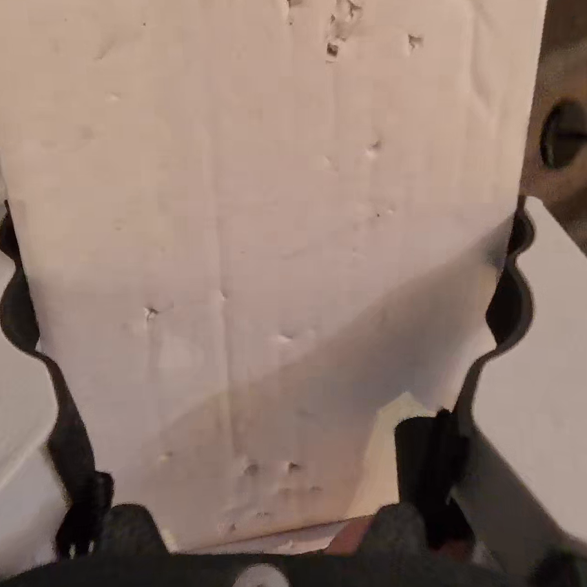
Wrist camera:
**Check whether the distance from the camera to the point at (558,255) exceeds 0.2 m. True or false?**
False.

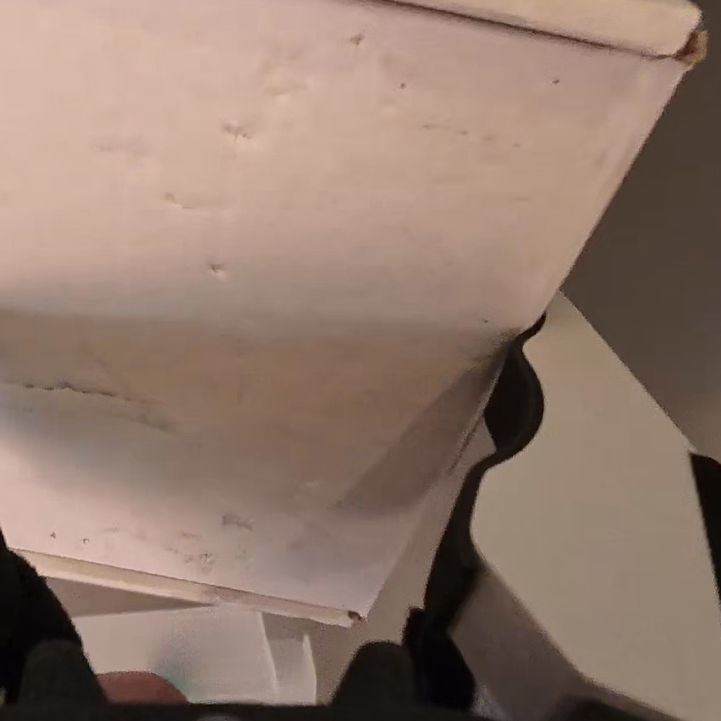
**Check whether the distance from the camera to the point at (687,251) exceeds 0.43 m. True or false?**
False.

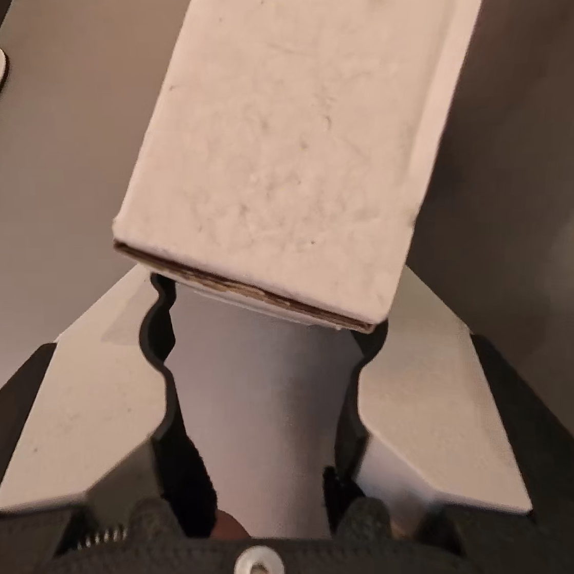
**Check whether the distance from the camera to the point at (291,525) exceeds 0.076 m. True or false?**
True.

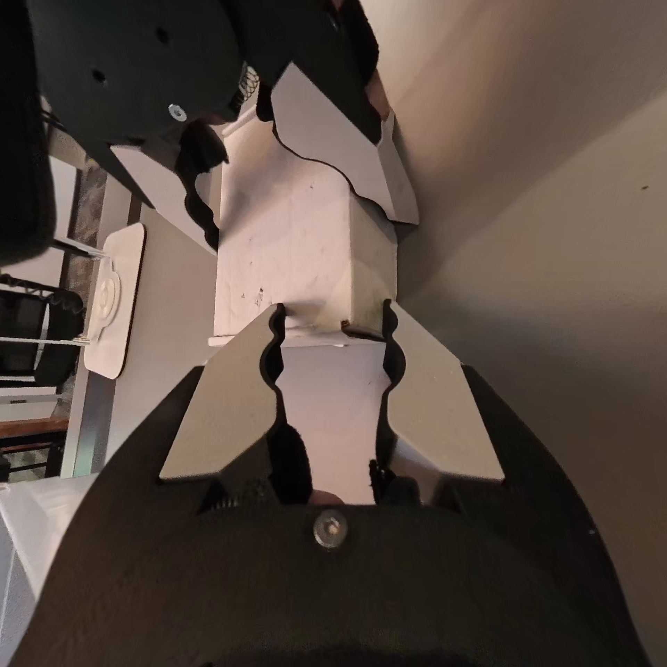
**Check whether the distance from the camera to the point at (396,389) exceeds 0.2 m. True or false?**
False.

